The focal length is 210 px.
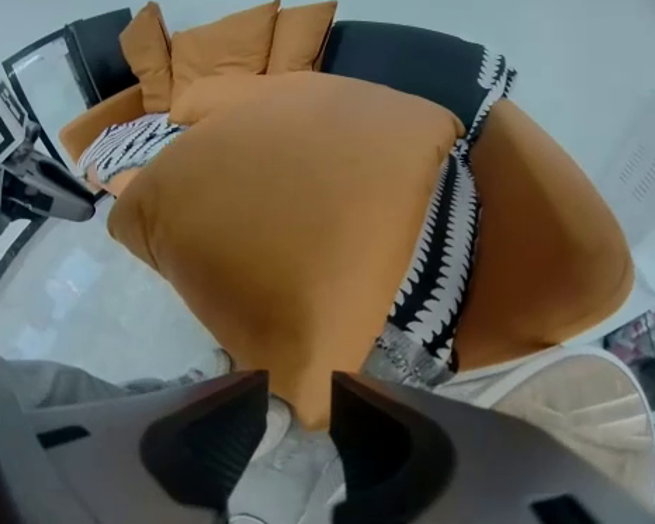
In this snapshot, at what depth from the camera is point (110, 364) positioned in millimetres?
409

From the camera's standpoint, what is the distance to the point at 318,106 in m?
0.24

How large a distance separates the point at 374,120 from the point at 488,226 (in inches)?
8.43

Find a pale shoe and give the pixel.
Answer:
[279, 472]

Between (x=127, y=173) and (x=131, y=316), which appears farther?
(x=131, y=316)

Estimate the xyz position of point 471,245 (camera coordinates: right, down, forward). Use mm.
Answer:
(215, -26, 293)

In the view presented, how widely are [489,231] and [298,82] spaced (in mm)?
365

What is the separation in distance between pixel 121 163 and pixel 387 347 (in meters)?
0.83

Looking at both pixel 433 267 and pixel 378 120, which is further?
pixel 433 267

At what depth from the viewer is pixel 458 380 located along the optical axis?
0.25m

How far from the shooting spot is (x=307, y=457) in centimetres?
37.6

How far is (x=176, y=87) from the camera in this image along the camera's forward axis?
57.8 centimetres

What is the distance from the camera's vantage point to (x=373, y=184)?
0.604 ft

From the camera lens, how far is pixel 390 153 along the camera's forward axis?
204 mm

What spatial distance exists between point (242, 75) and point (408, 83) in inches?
17.03

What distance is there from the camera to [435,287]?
26.3 centimetres

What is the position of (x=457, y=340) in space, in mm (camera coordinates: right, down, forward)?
(167, 97, 245)

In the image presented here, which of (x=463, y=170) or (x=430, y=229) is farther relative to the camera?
(x=463, y=170)
